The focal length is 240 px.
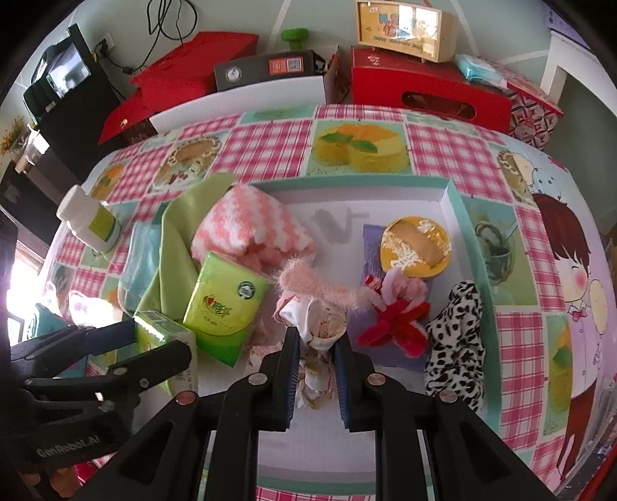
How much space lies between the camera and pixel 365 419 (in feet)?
0.209

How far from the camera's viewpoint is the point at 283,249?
15.7cm

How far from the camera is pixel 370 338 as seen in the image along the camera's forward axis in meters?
0.124

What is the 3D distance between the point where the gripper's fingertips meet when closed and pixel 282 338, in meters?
0.042

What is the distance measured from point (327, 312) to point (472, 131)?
34.0cm

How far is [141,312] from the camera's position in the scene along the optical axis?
138mm

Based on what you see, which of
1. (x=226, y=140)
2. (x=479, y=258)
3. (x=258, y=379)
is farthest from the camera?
(x=226, y=140)

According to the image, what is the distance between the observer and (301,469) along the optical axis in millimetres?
122

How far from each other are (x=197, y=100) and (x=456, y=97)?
1.598ft

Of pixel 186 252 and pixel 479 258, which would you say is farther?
pixel 186 252

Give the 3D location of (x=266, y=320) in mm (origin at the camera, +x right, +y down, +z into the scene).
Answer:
(-33, 35, 164)

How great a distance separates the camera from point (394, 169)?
22.0cm

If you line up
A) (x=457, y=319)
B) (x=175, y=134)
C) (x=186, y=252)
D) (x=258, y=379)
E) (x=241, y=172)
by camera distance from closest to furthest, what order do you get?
(x=258, y=379) → (x=457, y=319) → (x=186, y=252) → (x=241, y=172) → (x=175, y=134)

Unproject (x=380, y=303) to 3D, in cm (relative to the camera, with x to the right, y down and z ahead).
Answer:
(3.9, 1.8, 13.1)

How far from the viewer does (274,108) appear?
0.299m

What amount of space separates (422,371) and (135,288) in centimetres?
23.8

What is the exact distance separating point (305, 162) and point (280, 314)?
187 millimetres

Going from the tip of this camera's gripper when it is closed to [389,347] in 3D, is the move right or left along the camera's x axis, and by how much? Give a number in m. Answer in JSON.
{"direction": "right", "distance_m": 0.047}

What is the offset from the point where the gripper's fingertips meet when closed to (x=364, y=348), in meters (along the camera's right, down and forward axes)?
(0.031, 0.012, 0.012)

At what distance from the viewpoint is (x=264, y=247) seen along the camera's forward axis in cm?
15.3

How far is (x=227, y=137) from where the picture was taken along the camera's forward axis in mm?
285

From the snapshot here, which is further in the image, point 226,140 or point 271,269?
point 226,140

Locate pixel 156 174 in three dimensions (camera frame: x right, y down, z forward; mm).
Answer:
(-243, -152, 287)

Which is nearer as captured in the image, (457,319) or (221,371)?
(457,319)

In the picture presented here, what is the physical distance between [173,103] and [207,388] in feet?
1.730

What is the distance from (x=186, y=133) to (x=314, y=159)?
0.860 feet

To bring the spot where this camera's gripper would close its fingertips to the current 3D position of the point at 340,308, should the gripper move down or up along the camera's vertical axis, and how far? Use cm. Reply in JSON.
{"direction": "up", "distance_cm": 1.9}
